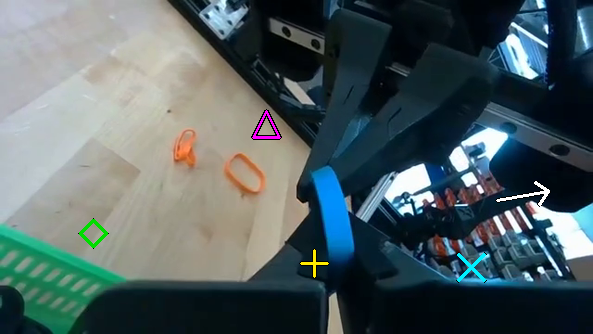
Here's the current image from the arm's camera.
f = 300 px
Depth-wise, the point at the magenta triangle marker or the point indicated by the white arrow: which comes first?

The point indicated by the white arrow

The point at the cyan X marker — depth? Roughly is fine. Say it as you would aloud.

One hundred nineteen inches

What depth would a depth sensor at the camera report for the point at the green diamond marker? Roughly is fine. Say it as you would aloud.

Nine inches

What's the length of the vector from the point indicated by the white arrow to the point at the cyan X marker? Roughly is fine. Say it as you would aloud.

One hundred thirty-six inches

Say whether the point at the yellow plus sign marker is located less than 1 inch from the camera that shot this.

No

